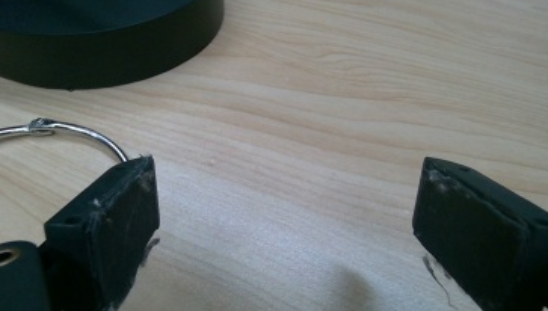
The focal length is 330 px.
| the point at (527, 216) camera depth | 65 millimeters |
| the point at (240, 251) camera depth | 119 millimeters |
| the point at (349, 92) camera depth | 179 millimeters |
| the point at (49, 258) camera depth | 60 millimeters |
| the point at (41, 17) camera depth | 194 millimeters |
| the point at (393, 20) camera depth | 231 millimeters |
